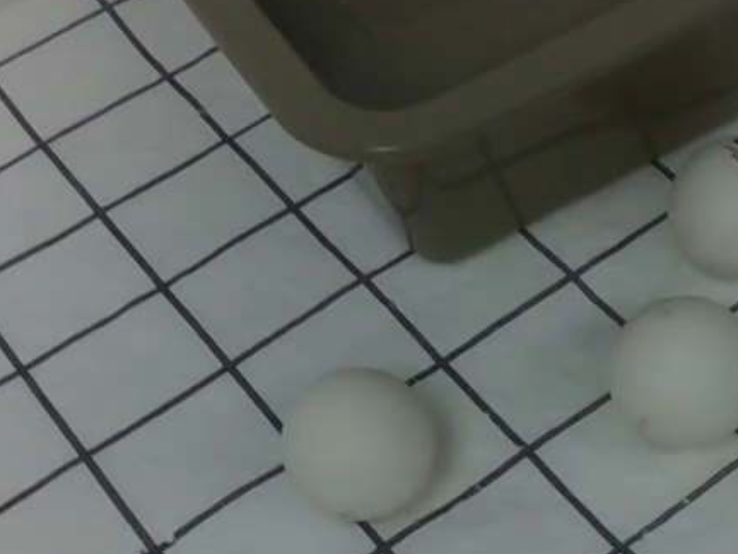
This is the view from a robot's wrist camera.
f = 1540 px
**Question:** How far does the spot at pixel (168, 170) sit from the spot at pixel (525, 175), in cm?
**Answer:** 12.9 cm.

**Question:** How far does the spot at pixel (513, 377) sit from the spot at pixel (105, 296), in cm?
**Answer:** 12.9 cm.

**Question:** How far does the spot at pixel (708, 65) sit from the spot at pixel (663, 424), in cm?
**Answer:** 10.9 cm.

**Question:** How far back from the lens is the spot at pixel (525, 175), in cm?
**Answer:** 43.3 cm.

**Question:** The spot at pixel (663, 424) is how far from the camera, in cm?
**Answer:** 39.4 cm.

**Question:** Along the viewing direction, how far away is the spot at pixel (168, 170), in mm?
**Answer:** 504 mm.

